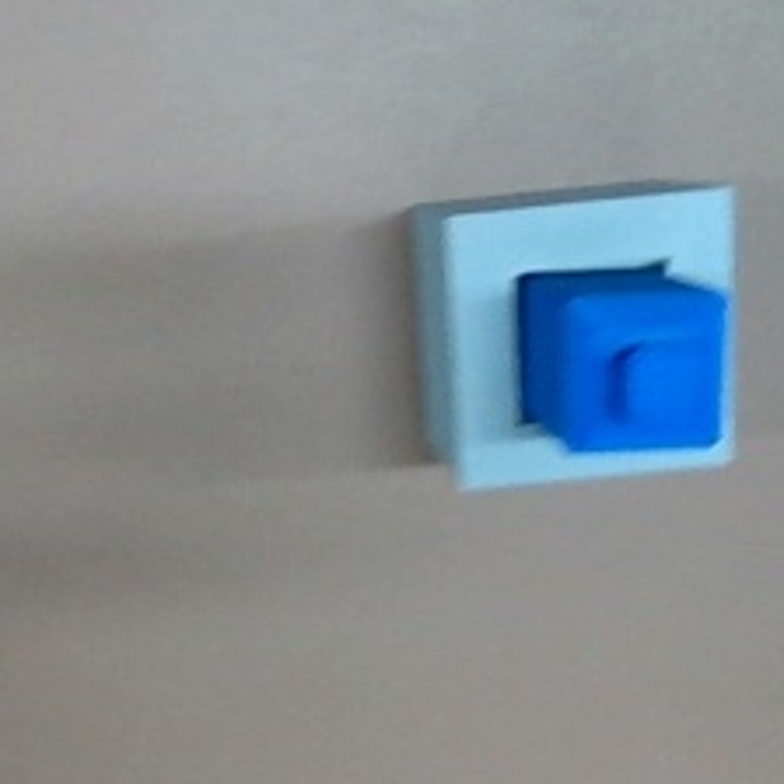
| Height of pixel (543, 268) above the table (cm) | 7.6 |
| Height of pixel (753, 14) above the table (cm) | 0.0 |
